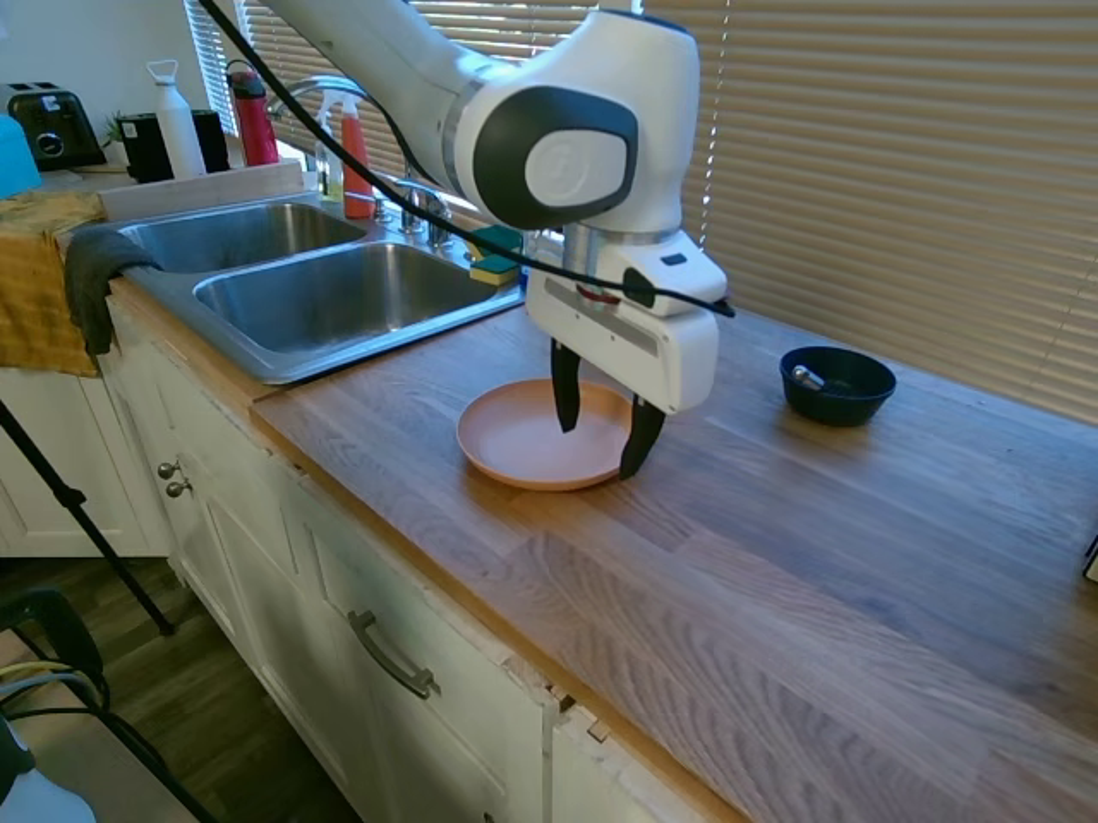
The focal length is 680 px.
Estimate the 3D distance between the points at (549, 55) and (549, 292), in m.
0.208
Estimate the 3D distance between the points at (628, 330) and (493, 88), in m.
0.199
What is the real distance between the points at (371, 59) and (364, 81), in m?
0.016
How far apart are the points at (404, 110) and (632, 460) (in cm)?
31.9
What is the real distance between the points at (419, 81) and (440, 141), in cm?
5.6
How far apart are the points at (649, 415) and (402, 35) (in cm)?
31.9
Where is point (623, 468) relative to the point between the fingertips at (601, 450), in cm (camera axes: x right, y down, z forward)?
1.6, 1.4, -4.0
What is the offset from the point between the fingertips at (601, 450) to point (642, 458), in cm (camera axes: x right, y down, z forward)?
3.2, 0.5, -4.5
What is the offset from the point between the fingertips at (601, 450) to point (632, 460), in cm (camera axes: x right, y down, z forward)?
2.2, 0.6, -5.4
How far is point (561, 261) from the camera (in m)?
0.558
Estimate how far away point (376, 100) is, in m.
0.462
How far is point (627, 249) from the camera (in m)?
0.473
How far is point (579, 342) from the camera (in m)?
0.569
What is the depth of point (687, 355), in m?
0.470
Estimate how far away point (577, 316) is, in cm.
56.1
